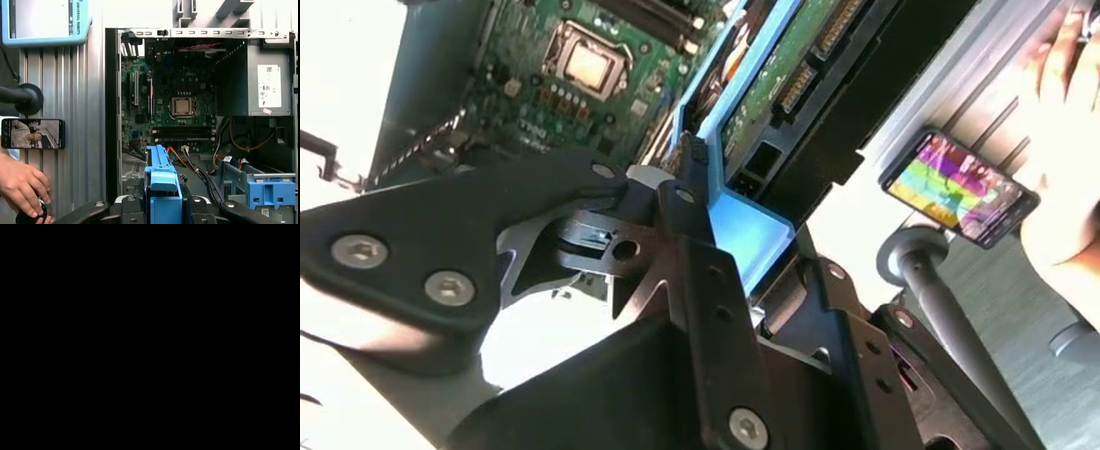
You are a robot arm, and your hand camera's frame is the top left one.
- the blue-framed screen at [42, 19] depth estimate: 45.8 cm
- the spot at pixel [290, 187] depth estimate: 32.3 cm
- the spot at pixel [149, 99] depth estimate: 40.3 cm
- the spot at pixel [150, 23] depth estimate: 48.9 cm
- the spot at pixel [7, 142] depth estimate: 47.2 cm
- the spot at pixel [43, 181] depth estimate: 46.9 cm
